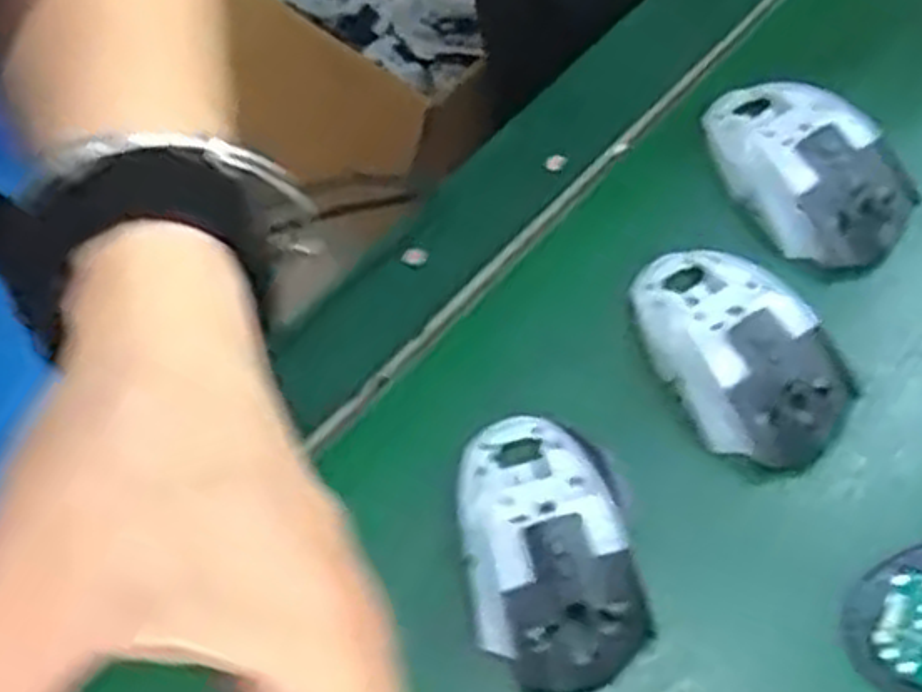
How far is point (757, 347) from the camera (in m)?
0.488
